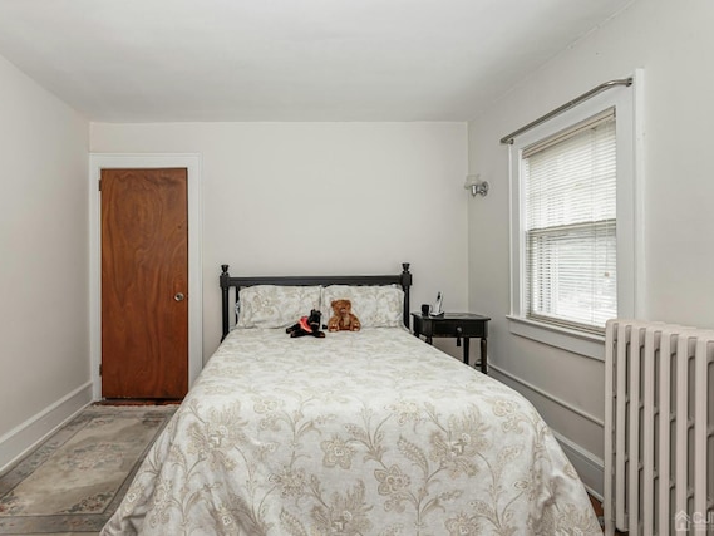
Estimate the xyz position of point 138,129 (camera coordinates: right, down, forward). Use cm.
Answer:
(-189, -119, 392)

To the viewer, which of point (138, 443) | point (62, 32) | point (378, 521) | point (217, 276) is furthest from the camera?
point (217, 276)

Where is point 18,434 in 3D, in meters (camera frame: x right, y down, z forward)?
(-2.09, 1.03, 2.78)

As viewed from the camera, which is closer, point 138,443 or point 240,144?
point 138,443

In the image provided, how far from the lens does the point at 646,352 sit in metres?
1.79

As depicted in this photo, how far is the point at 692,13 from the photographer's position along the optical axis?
188 cm

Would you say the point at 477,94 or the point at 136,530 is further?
the point at 477,94

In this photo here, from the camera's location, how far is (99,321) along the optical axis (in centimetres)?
388

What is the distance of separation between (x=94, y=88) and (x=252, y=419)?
107 inches

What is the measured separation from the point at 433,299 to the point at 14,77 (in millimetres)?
3455

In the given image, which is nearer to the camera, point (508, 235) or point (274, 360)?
point (274, 360)

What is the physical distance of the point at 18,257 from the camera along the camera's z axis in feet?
9.25

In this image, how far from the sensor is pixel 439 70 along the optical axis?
3006mm

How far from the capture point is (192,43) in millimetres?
2527

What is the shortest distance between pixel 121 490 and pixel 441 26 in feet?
9.75

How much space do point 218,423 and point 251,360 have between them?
0.75m

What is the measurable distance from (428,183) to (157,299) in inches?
102

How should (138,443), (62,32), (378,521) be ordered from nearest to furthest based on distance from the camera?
(378,521) < (62,32) < (138,443)

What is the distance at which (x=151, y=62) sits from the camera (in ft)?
9.05

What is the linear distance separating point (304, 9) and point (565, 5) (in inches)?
49.4

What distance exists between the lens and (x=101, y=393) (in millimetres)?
3906

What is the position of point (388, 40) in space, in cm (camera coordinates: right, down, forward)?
(17, -126, 255)

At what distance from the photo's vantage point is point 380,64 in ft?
9.42
